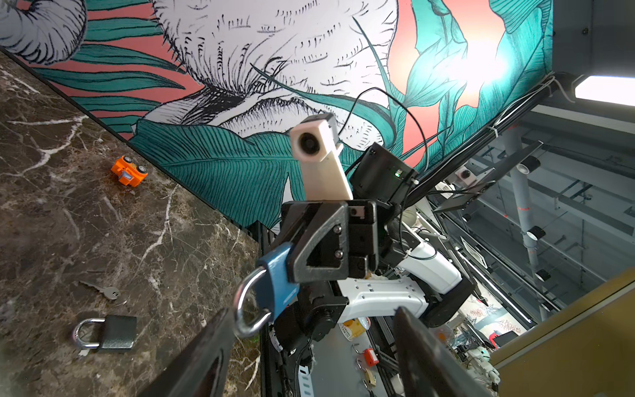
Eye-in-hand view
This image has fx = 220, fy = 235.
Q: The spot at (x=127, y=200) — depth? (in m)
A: 0.349m
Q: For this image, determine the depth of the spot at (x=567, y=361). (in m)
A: 1.649m
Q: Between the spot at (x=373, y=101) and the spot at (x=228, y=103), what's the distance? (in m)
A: 0.356m
